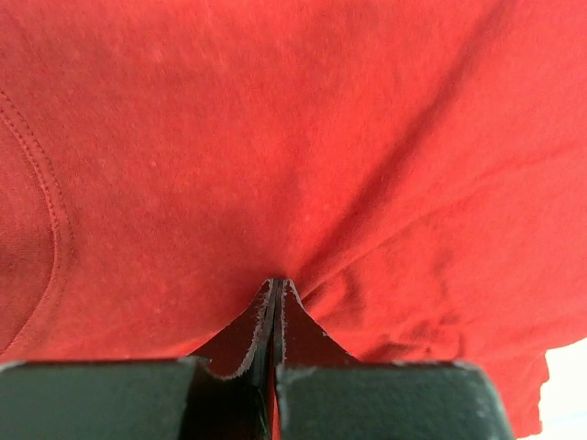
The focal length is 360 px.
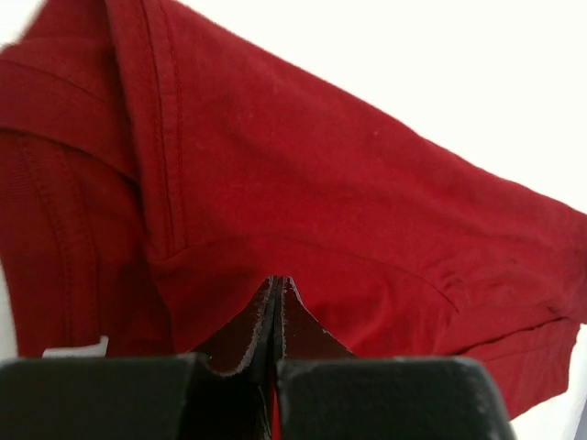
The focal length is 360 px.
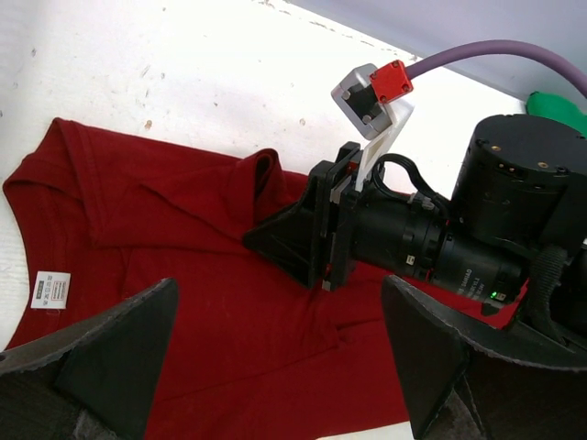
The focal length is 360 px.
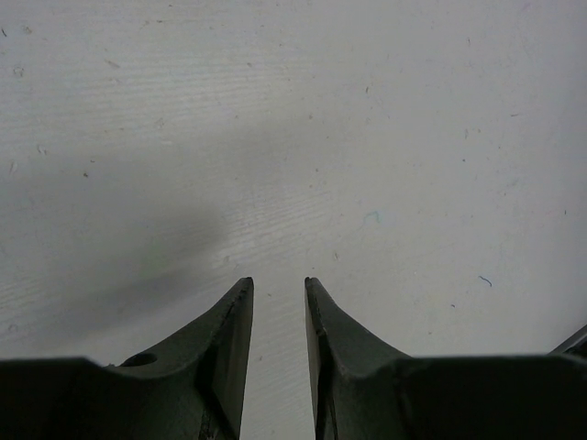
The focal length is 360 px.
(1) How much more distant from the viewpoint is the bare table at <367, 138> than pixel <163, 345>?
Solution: 0.144 metres.
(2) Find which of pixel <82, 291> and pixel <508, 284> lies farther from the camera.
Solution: Pixel <508, 284>.
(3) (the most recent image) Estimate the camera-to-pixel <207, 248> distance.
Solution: 0.187 metres.
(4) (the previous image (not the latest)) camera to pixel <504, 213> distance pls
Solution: 0.196 metres.
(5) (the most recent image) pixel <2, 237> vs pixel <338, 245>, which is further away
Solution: Pixel <338, 245>.
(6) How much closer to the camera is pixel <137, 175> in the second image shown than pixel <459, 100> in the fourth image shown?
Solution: 0.129 metres.
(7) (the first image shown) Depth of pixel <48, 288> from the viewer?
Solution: 0.134 metres.
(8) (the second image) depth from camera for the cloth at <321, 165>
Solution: 0.175 metres.
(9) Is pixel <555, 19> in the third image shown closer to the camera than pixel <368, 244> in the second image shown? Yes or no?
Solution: No.
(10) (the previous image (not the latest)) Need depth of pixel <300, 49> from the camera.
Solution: 0.423 metres.
